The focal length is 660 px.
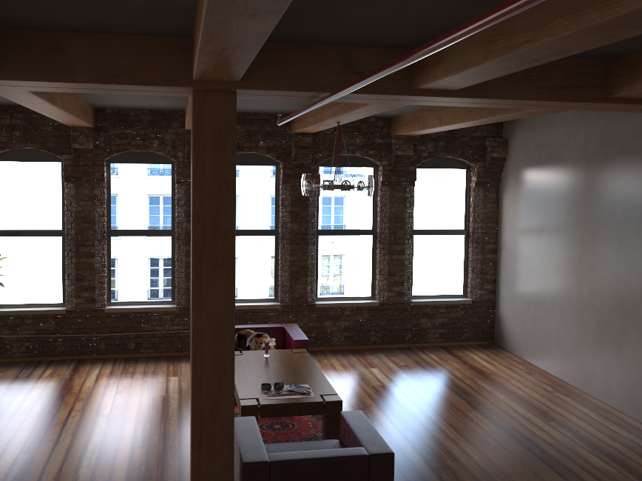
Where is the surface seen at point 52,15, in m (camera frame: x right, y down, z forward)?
(-1.47, -1.23, 3.50)

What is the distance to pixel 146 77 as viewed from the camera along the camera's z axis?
13.3 ft

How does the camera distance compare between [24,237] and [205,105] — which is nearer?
[205,105]

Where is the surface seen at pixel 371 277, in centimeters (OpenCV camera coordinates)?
(75, 55, 984)

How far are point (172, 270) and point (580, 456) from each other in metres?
5.63

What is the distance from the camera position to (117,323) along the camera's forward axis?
895 cm

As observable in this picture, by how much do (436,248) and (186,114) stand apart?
15.4 ft

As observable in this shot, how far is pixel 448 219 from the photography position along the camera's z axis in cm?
1004

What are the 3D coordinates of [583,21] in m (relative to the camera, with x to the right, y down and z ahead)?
(1.03, -0.86, 2.56)

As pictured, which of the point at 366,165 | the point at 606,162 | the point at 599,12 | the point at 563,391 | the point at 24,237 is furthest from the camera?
the point at 366,165

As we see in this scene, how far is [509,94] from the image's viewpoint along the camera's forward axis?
458 cm

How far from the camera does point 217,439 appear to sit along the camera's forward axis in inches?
177

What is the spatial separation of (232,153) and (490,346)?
270 inches

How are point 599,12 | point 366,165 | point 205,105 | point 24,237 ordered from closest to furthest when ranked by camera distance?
point 599,12, point 205,105, point 24,237, point 366,165

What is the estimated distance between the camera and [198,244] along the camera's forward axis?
4342mm

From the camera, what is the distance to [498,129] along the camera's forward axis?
9.82 metres

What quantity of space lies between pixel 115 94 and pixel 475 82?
4479 mm

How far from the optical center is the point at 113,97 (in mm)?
7388

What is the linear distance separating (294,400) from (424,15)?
3.62 metres

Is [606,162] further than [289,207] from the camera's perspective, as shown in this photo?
No

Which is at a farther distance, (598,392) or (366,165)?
(366,165)

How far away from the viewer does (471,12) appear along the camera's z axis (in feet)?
11.1

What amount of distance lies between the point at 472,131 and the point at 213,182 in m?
6.29
